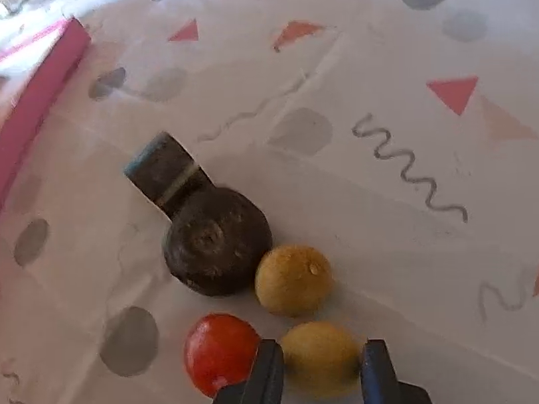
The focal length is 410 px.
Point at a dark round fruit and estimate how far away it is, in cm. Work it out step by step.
Location: (217, 242)
Edge pixels: (193, 289), (241, 194)
Apparent span = √((241 − 193)² + (289 − 194)²) = 106 px
Actual span ≈ 4.0 cm
Depth = focal length × actual span / apparent span = 410 × 4.0 / 106 = 15.5 cm
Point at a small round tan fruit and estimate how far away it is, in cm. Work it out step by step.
Location: (295, 278)
Edge pixels: (255, 281), (332, 281)
Apparent span = 332 − 255 = 77 px
Actual span ≈ 2.7 cm
Depth = focal length × actual span / apparent span = 410 × 2.7 / 77 = 14.4 cm
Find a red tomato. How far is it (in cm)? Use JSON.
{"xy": [221, 343], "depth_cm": 13.1}
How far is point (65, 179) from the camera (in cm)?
21.0
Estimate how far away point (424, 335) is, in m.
0.139
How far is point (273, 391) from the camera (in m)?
0.101
